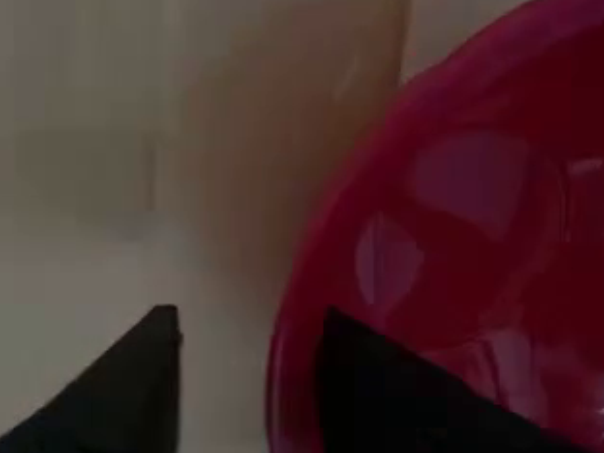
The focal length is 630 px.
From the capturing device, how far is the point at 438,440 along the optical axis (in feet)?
0.22

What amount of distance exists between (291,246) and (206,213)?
23mm

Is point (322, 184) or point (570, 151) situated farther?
point (322, 184)

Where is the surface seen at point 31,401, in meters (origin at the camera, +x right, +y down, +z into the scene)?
(-0.065, 0.042, 0.143)

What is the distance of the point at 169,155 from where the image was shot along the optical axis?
5.26 inches

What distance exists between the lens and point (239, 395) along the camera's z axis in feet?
0.53

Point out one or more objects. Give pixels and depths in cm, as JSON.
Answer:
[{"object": "bowl", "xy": [587, 297], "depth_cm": 13.6}]

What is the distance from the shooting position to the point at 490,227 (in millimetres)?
127

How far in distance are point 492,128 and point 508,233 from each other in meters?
0.02

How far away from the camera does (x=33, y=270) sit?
0.13 meters

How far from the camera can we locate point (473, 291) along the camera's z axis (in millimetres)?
130

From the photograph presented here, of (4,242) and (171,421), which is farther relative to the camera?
(4,242)

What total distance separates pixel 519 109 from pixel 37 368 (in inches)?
4.56

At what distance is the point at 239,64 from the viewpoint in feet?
0.43

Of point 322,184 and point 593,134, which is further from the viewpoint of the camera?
point 322,184

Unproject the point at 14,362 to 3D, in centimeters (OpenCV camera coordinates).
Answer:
(-6.7, 3.2, 13.7)

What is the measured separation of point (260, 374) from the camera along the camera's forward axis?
0.16m

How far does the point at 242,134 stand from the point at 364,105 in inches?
1.13
